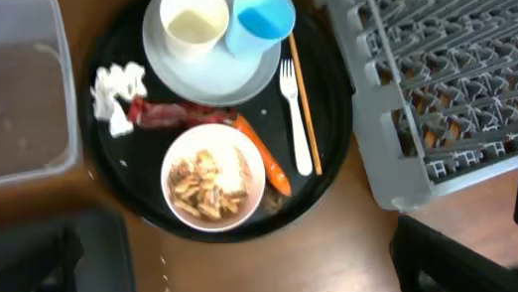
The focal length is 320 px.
Sideways distance, fingertips to the big round black tray at 136,185, in meters? Positive means right.
-0.122
Estimate how much forward motion is left before the fingertips draw even with the big round black tray at 136,185. Use meters.
0.239
